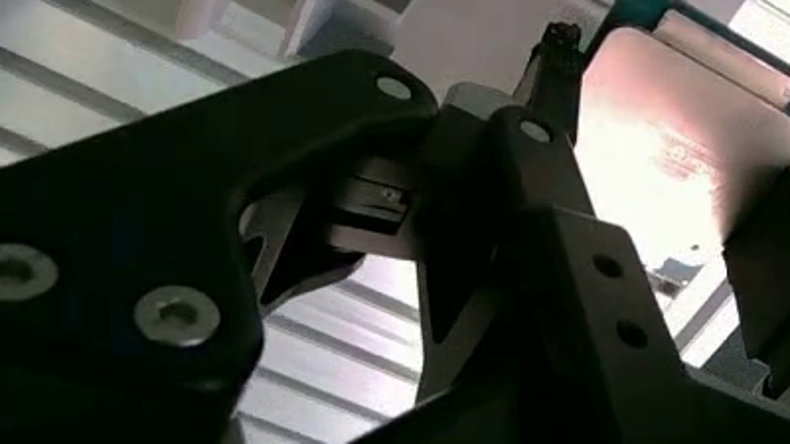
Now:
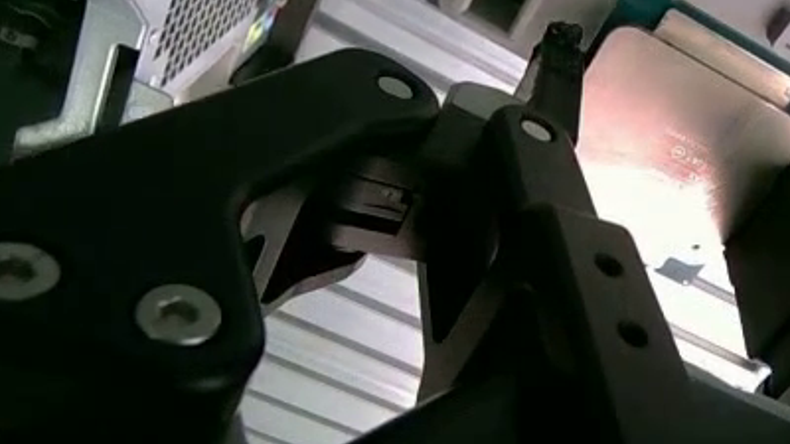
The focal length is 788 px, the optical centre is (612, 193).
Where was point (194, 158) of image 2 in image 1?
on the gripper
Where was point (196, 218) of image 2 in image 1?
on the gripper
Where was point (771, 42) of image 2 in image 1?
out of view
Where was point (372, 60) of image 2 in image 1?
on the gripper
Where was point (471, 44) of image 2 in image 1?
out of view
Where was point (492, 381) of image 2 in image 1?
on the gripper
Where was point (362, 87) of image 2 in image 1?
on the gripper
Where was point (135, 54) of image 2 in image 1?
out of view
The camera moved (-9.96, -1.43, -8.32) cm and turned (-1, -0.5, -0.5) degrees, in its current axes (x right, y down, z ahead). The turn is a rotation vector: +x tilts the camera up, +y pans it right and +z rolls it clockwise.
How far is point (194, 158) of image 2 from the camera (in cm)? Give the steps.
Match in image 1: it moves with the camera, so can't triangulate
Depth by eye ≈ 7.9 cm
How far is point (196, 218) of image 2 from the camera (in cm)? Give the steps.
Match in image 1: it moves with the camera, so can't triangulate
Depth by eye ≈ 7.3 cm
